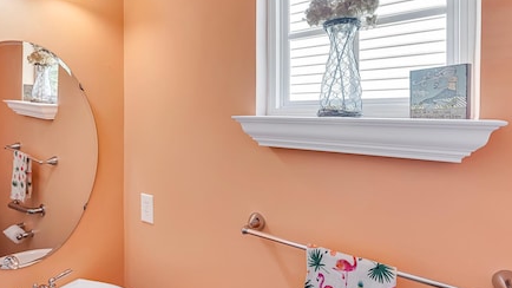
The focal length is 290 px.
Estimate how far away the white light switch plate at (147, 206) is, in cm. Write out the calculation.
Edges: (146, 193), (147, 223)
Physical size ~ 13.7 cm
Apparent size = sqrt((147 - 146)**2 + (223 - 193)**2) = 30 px
Distance from the camera = focal length * physical size / apparent size = 290 * 13.7 / 30 = 132.4 cm
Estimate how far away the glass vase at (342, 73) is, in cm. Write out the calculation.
Edges: (341, 17), (339, 116)
Physical size ~ 29.2 cm
Apparent size = sqrt((341 - 339)**2 + (116 - 17)**2) = 99 px
Distance from the camera = focal length * physical size / apparent size = 290 * 29.2 / 99 = 85.5 cm
